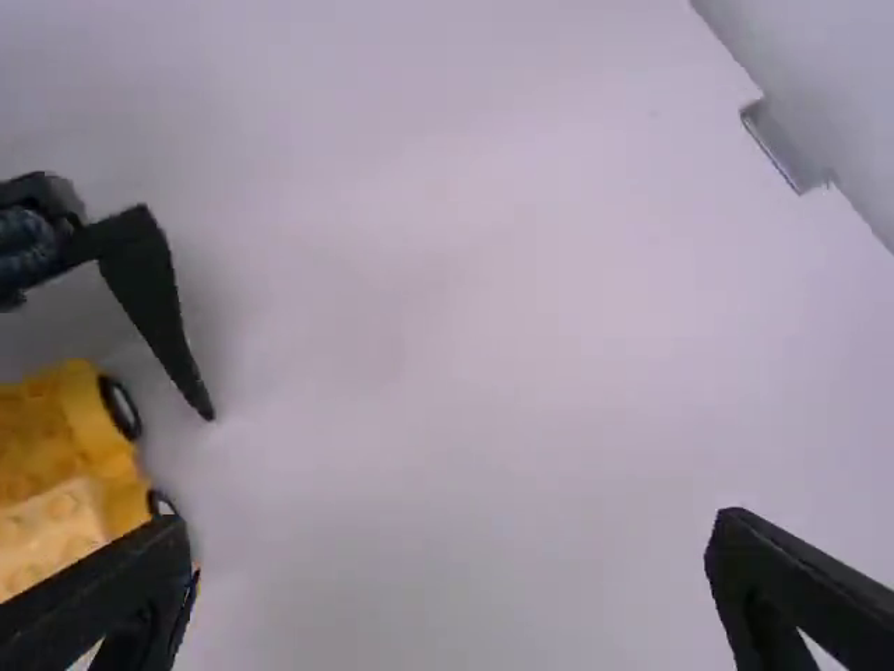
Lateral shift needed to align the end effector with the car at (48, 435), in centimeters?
14.4 centimeters left.

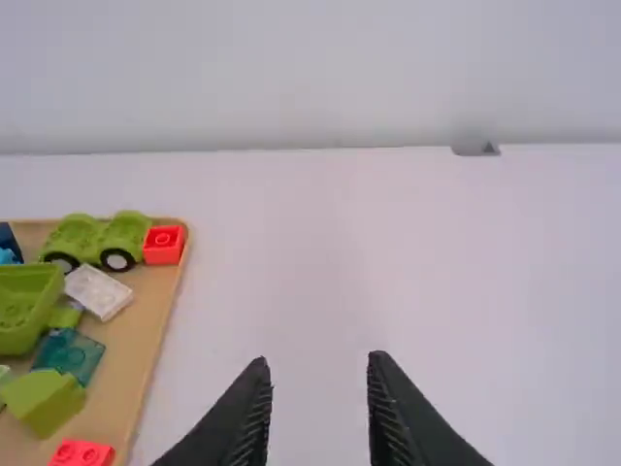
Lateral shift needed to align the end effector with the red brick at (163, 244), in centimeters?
14.6 centimeters left.

